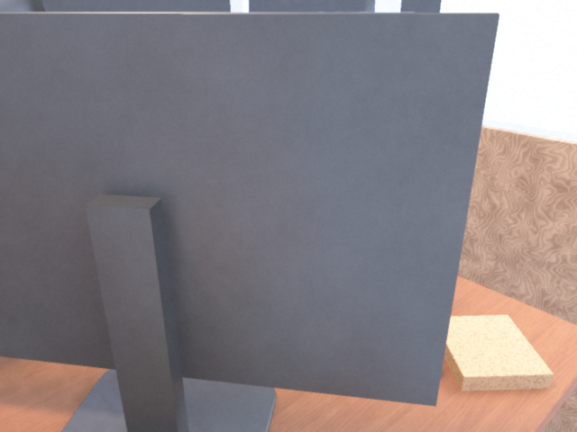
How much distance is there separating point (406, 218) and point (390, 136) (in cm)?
6.7

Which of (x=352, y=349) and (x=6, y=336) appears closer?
(x=352, y=349)

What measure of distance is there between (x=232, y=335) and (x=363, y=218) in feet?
0.57

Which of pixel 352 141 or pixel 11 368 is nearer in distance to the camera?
pixel 352 141

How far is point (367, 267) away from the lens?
0.40 meters

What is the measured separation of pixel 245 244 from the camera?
0.41m

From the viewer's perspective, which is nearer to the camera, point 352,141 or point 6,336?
point 352,141

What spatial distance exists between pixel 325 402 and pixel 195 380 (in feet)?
0.52

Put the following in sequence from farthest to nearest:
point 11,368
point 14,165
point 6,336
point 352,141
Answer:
point 11,368, point 6,336, point 14,165, point 352,141

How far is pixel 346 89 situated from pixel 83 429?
449 mm

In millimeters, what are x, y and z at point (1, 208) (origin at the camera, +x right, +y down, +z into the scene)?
(-260, -7, 435)

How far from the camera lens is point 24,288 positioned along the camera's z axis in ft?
1.54

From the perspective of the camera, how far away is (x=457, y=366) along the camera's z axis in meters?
0.59

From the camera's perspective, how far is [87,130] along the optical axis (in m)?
0.39

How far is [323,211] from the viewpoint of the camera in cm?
38.7

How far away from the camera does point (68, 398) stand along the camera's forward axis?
1.874ft

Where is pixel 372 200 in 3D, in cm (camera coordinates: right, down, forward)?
(6.6, -1.2, 37.7)

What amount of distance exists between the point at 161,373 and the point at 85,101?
0.829 feet

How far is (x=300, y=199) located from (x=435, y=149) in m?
0.11

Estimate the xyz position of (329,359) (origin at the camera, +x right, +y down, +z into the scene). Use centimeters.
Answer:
(3.8, 13.4, 44.6)

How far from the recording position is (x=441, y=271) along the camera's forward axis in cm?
39.2

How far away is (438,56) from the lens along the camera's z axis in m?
0.33

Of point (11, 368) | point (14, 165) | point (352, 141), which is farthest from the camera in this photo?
point (11, 368)
